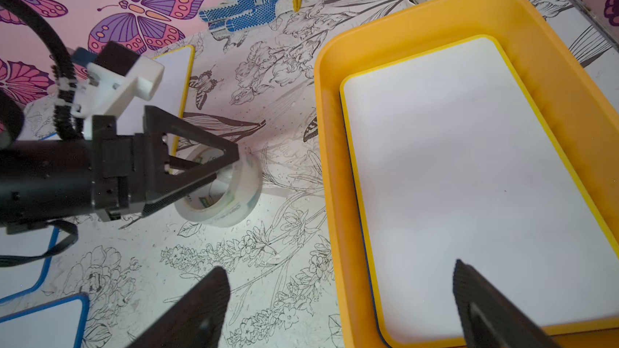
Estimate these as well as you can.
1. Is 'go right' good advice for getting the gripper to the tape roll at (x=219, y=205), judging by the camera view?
no
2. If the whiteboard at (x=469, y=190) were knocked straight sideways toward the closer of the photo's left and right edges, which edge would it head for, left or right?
right
